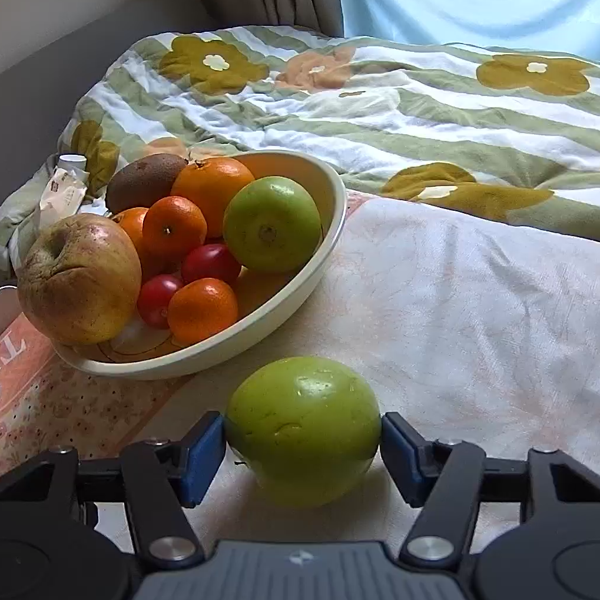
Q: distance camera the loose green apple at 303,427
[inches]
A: 4.7 inches
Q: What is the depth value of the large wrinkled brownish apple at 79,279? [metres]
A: 0.192 metres
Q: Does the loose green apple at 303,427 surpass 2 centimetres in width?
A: Yep
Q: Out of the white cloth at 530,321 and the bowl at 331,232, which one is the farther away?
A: The bowl
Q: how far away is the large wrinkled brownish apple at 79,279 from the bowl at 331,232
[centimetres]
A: 12.5 centimetres
